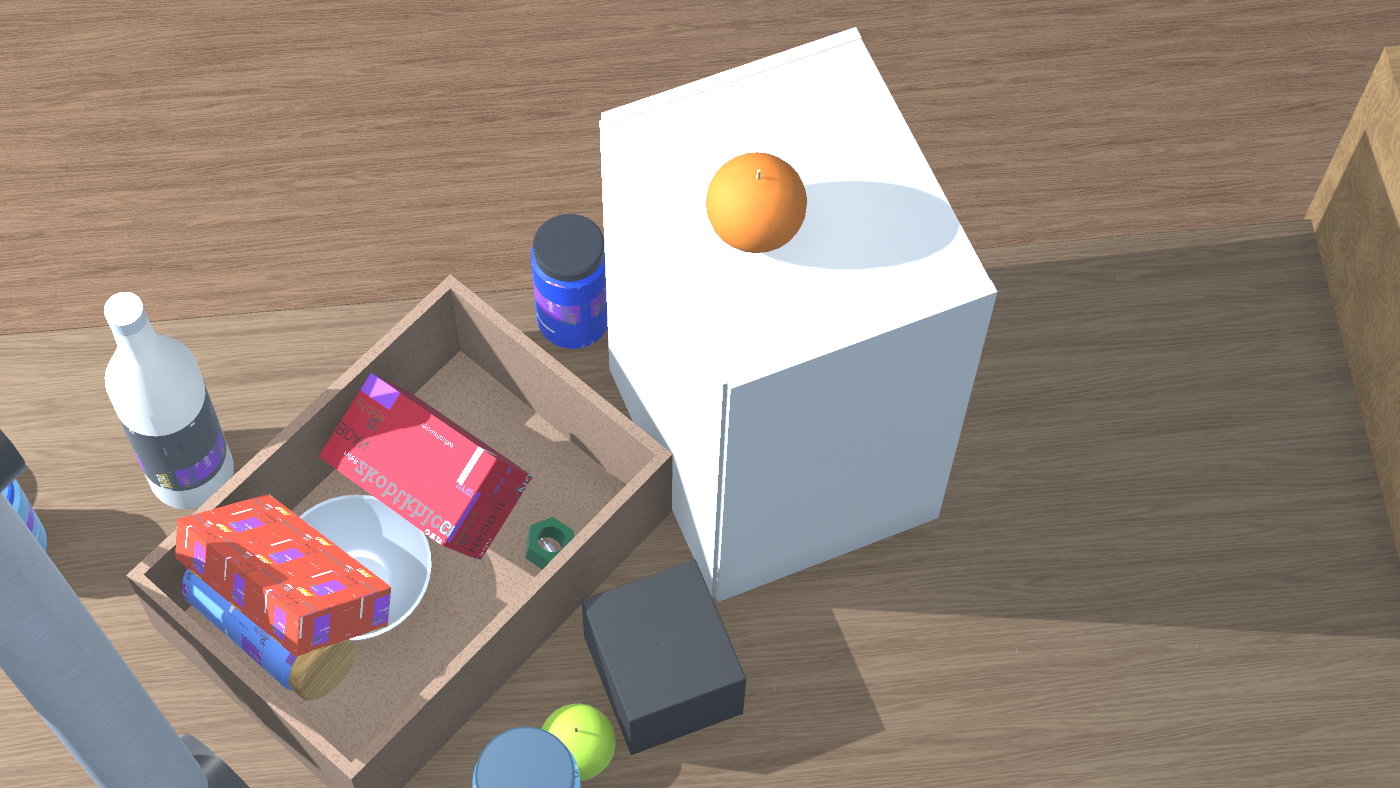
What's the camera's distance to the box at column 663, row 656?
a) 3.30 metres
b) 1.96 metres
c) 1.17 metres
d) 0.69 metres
b
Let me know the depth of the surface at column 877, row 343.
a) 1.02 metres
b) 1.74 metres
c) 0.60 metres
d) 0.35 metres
b
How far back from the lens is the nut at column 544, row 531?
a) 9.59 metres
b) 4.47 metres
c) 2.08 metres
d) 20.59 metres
c
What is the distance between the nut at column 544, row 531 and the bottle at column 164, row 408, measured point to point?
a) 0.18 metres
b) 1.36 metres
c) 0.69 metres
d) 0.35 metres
d
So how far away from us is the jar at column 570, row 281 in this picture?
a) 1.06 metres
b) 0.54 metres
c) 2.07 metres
c
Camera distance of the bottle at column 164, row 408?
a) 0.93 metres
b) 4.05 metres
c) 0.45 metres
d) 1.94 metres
d
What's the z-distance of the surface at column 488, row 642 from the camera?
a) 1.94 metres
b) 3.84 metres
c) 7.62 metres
a
